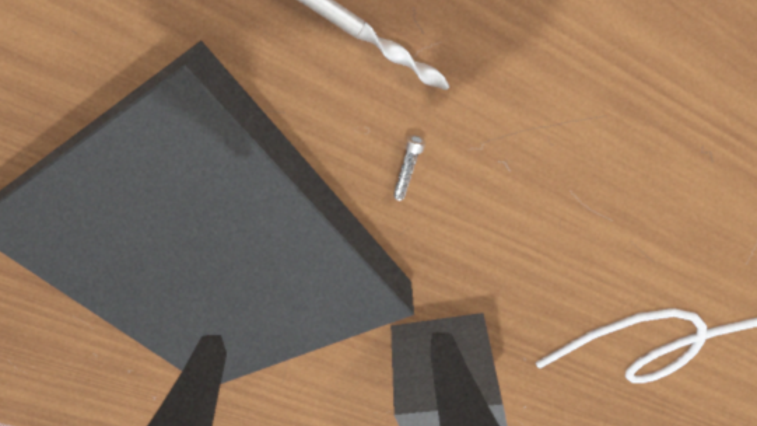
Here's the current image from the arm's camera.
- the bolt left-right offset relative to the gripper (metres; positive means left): -0.03
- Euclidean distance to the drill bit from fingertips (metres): 0.10
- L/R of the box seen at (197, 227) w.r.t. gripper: left
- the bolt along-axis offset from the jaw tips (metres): 0.08
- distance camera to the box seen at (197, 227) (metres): 0.20
